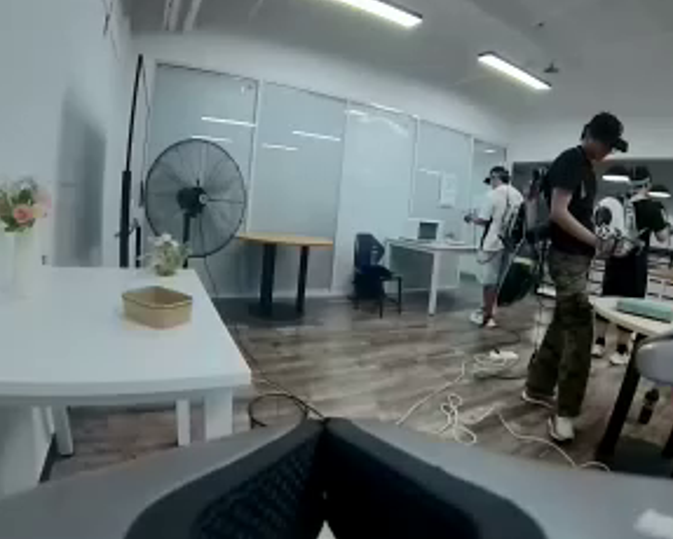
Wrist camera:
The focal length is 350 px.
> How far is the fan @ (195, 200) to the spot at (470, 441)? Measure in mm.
2158
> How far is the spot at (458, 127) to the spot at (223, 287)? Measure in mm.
4013
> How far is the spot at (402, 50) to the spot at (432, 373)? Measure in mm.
4076
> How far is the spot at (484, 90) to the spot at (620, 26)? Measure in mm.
2213
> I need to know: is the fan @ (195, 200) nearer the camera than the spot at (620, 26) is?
yes
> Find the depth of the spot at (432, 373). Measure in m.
2.38
